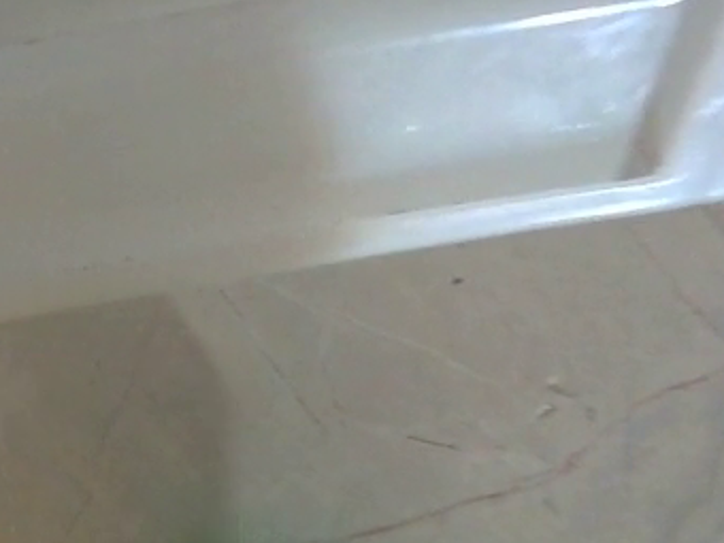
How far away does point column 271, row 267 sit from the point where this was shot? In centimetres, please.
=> 10.9 centimetres
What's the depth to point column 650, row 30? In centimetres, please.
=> 6.8 centimetres
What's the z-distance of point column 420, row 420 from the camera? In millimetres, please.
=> 112 millimetres
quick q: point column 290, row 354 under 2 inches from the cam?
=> No
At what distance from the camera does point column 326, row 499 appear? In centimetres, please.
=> 11.1 centimetres
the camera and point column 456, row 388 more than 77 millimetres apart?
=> Yes
